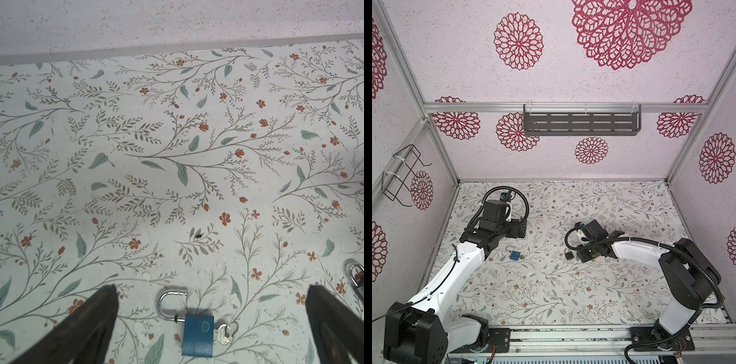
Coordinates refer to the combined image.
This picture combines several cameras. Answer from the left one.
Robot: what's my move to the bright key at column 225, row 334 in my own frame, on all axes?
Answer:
Right: 1.8 cm; down: 17.2 cm; forward: 7.7 cm
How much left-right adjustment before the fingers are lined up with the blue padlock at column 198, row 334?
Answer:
Left: 1.3 cm
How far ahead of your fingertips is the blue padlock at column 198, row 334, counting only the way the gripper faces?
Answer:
7.2 cm
